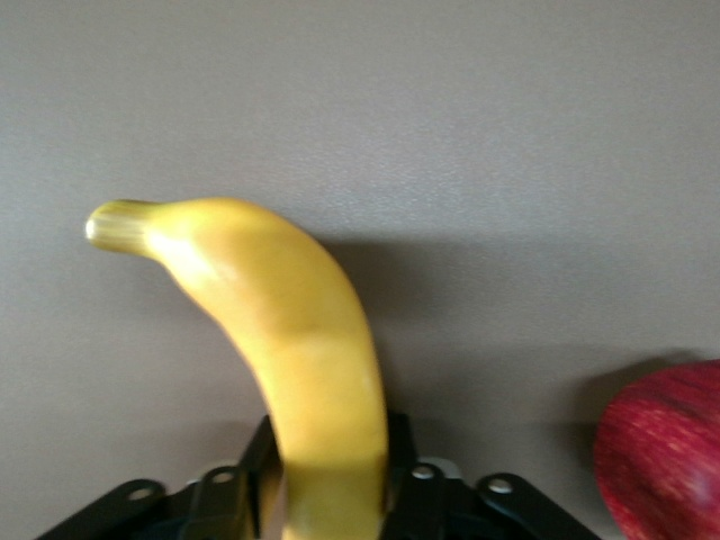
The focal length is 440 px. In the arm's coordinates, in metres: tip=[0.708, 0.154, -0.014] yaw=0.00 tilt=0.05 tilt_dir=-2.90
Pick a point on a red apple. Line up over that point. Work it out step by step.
Red apple: at (658, 432)
Where the gripper would land: (336, 439)
Offset right in the picture ≈ 0.091 m
Offset up in the picture ≈ 0.023 m
Picture right, in the arm's axes = (cos(yaw), sin(yaw)) = (cos(0.00), sin(0.00)) = (1.000, 0.000)
Picture up, in the arm's axes = (-sin(yaw), cos(yaw)) = (0.000, 1.000)
Move = offset right × picture right + offset up × picture up = 0.091 × (1.000, 0.000) + 0.023 × (0.000, 1.000) = (0.091, 0.023) m
New position = tip + move = (0.708, 0.154) + (0.091, 0.023) = (0.799, 0.177) m
Distance to move = √(0.091² + 0.023²) = 0.094 m
Lined up already (within 0.02 m)? 0.094 ≥ 0.02, so no
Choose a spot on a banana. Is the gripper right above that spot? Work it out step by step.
Banana: at (268, 284)
Where the gripper would land: (336, 439)
Offset right in the picture ≈ -0.013 m
Offset up in the picture ≈ 0.064 m
Picture right, in the arm's axes = (cos(yaw), sin(yaw)) = (cos(0.00), sin(0.00)) = (1.000, 0.000)
Picture up, in the arm's axes = (-sin(yaw), cos(yaw)) = (0.000, 1.000)
Move = offset right × picture right + offset up × picture up = -0.013 × (1.000, 0.000) + 0.064 × (0.000, 1.000) = (-0.013, 0.064) m
New position = tip + move = (0.708, 0.154) + (-0.013, 0.064) = (0.695, 0.218) m
Distance to move = √((-0.013)² + 0.064²) = 0.065 m
Lined up (within 0.02 m)? 0.065 ≥ 0.02, so no
